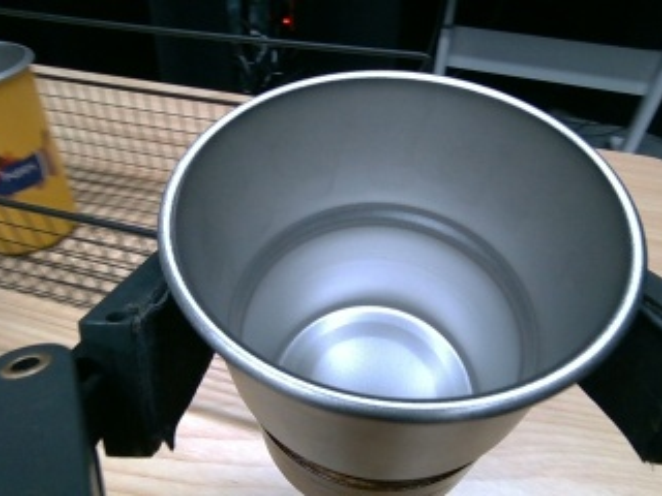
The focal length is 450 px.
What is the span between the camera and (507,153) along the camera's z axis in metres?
0.09

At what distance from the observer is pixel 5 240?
289mm

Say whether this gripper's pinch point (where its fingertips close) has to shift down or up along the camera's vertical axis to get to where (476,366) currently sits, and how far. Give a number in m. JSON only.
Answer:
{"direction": "down", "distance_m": 0.023}

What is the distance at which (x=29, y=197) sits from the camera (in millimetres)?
279

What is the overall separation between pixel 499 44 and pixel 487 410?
5.893 ft

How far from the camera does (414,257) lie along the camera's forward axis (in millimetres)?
122

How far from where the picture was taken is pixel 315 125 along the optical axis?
3.75 inches

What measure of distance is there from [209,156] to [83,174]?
35.0 cm

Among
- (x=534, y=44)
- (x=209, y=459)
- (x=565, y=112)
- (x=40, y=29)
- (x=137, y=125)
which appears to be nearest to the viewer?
(x=209, y=459)

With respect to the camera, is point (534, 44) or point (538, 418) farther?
point (534, 44)

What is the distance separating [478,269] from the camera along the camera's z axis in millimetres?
110

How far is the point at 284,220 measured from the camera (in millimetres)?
104

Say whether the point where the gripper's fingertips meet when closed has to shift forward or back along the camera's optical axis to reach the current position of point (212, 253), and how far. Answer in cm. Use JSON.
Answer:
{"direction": "back", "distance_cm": 2.8}

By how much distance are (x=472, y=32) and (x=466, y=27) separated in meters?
0.03

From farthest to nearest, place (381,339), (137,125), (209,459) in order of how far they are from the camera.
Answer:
(137,125), (209,459), (381,339)

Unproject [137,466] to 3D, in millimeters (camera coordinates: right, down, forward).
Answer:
(-86, 97, 201)

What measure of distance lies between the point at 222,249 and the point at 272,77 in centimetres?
188.8

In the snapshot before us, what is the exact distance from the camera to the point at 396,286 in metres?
0.13

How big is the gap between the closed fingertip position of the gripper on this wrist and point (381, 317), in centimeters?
2.4

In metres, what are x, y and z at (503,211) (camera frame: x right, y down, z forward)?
(0.038, -0.008, 0.097)

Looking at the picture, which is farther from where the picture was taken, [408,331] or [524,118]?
[408,331]

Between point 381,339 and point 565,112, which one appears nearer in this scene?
point 381,339

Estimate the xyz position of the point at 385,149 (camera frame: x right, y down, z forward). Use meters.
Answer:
(0.013, -0.023, 0.103)

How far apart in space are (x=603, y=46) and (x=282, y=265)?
5.851 feet

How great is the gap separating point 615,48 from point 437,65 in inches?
23.16

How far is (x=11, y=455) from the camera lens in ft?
0.15

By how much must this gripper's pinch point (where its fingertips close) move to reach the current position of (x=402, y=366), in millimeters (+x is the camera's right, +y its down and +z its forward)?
(7, 25, 7)
